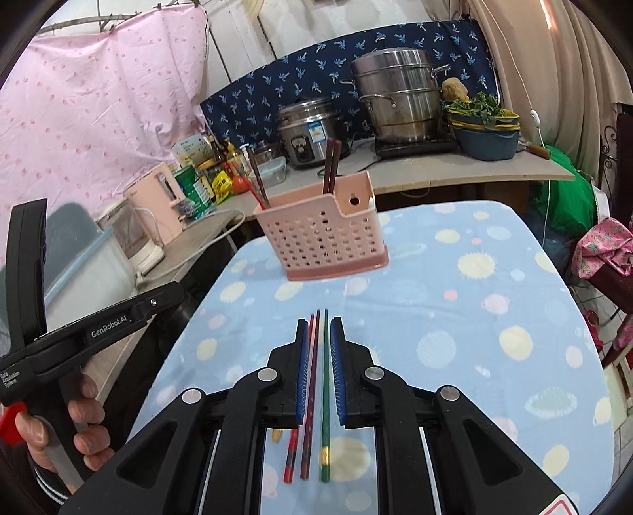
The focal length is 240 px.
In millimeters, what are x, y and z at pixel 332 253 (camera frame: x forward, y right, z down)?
(389, 23, -20)

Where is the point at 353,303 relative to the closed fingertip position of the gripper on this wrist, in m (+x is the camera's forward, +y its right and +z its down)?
(0.222, 0.050, 0.017)

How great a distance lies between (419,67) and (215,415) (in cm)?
82.8

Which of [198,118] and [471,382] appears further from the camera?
[198,118]

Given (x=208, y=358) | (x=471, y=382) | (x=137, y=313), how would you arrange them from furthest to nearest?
(x=208, y=358)
(x=471, y=382)
(x=137, y=313)

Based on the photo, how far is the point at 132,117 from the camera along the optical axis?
644 mm

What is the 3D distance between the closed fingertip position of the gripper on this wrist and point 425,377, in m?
0.17

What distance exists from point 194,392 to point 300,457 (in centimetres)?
20.9

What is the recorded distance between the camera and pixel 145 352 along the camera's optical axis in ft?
2.05

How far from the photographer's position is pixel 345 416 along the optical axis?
0.210 ft

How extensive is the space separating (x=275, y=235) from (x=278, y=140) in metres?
0.96

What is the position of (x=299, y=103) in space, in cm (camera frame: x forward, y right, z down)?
(73.8, -6.7, -58.1)

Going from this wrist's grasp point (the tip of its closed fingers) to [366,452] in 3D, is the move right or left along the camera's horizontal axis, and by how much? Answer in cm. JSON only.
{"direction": "right", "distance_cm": 4.6}

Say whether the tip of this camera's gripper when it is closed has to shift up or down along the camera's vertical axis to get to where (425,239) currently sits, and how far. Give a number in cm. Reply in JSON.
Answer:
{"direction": "up", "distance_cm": 8.5}

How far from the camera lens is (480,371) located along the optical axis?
203mm

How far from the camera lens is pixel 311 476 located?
7.04 inches

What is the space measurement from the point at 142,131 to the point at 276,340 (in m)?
1.03

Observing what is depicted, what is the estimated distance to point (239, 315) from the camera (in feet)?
1.36

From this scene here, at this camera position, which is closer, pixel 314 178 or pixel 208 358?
pixel 208 358

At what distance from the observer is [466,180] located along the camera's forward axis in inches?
19.57

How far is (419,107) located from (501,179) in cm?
32.3

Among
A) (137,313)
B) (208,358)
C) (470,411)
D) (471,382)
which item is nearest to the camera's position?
(470,411)

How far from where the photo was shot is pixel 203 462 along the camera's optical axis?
49 mm

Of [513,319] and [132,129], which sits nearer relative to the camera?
[513,319]

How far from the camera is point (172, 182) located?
2.138 ft

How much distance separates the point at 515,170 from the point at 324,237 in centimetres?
56.4

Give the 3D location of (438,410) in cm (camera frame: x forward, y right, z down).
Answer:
(6.0, 3.7, 4.5)
